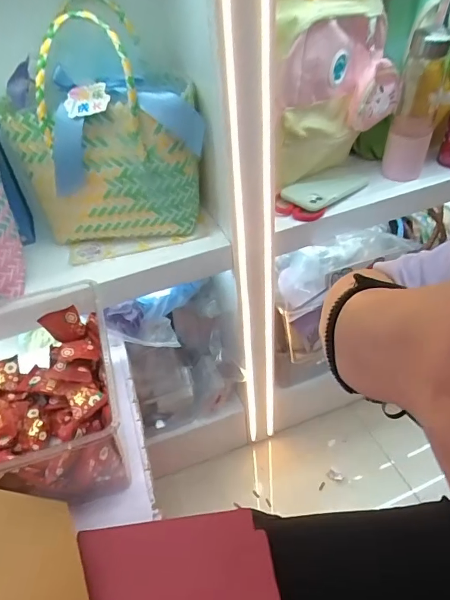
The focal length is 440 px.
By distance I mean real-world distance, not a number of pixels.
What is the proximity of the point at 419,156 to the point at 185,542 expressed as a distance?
27.25 inches

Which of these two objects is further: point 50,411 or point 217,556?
point 50,411

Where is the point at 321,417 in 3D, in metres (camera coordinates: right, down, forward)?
(0.245, 0.298, 1.105)

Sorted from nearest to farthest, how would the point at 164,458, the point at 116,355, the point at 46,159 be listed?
the point at 46,159 → the point at 116,355 → the point at 164,458

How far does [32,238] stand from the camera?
0.73 m

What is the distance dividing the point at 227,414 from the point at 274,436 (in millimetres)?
179

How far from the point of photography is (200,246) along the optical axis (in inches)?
26.78

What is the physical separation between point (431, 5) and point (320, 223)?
33.4cm

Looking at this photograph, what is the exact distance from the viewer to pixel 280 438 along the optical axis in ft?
3.59

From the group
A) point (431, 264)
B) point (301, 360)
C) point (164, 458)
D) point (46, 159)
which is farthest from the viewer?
point (164, 458)

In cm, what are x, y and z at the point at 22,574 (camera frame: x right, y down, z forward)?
(-16.7, 22.7, 34.9)

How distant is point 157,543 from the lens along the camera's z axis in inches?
16.96

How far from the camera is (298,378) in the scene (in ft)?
3.31

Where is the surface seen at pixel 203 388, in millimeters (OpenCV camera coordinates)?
(-47, 195, 957)

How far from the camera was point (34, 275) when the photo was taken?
0.66 m

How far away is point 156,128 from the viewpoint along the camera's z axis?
1.929ft

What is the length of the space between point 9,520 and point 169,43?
62.3cm

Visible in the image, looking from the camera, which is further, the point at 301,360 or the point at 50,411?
the point at 301,360

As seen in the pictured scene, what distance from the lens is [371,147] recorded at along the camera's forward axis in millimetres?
851

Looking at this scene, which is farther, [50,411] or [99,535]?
[50,411]

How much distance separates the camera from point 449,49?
2.086 ft

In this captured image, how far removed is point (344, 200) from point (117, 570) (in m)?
0.61

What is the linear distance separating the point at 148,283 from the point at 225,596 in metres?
0.42
